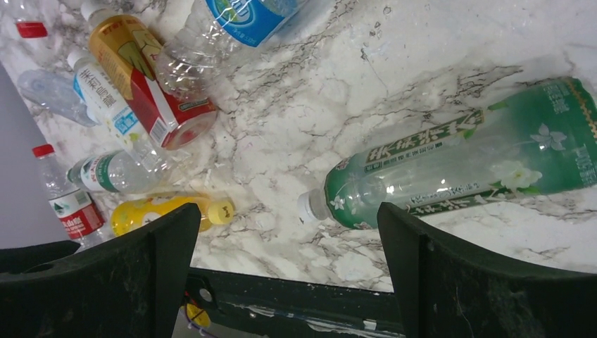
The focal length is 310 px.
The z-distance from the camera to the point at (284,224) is 37.5 centimeters.
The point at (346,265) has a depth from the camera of 35.2 centimeters.
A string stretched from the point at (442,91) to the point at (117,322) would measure 23.9 centimeters.
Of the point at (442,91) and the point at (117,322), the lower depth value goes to the point at (117,322).
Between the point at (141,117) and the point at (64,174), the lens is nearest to the point at (141,117).
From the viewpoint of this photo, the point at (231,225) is 43.3 centimeters away.
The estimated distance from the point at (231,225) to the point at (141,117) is 18.8 centimeters.
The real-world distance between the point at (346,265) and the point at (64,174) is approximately 59.2 centimeters.
